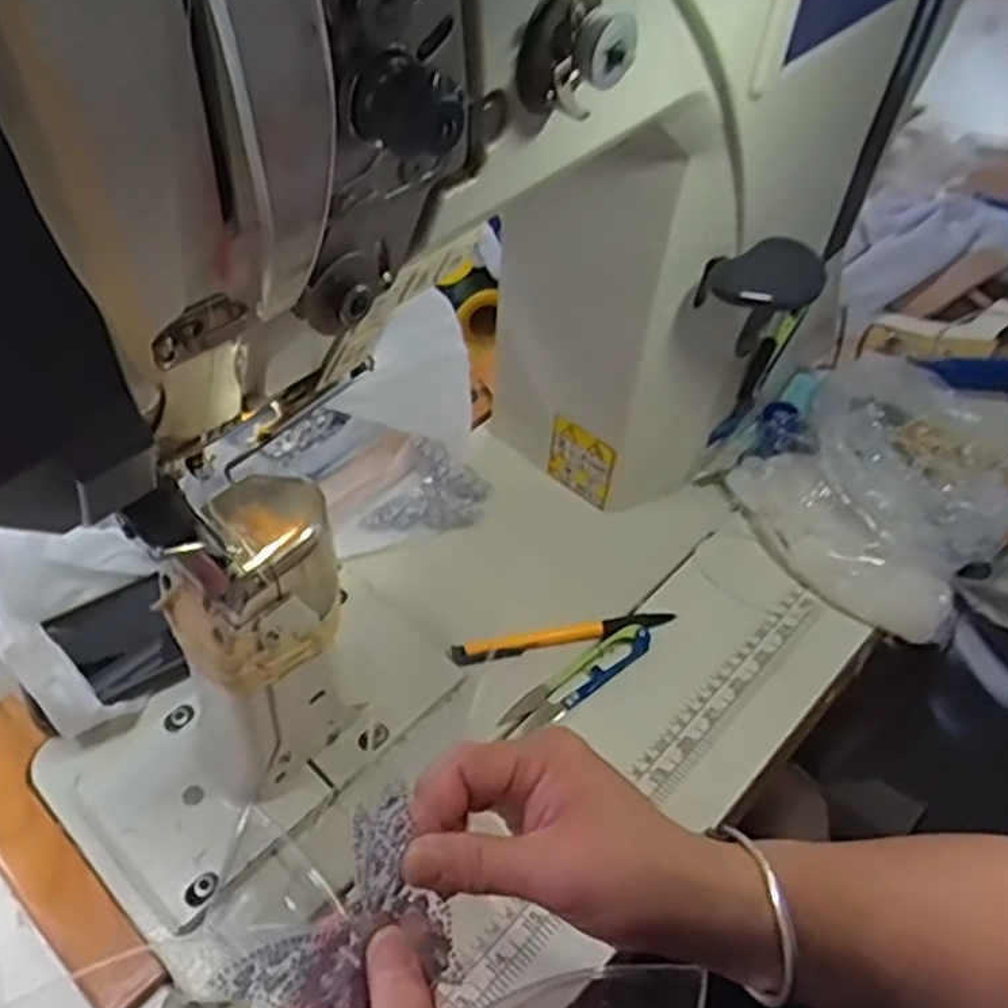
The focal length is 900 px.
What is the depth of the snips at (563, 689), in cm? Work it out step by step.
Edges: (499, 737), (650, 628)
Actual size across the line of sight ≈ 10.9 cm
Size in the image = sqrt((650 - 499)^2 + (737 - 628)^2) = 186 px
Distance from the camera = focal length * actual size / size in the image = 900 * 10.9 / 186 = 52.7 cm
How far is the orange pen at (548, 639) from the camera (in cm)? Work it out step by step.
Edges: (449, 658), (674, 614)
Actual size across the line of sight ≈ 13.8 cm
Size in the image = sqrt((674 - 449)^2 + (658 - 614)^2) = 229 px
Distance from the camera = focal length * actual size / size in the image = 900 * 13.8 / 229 = 54.2 cm
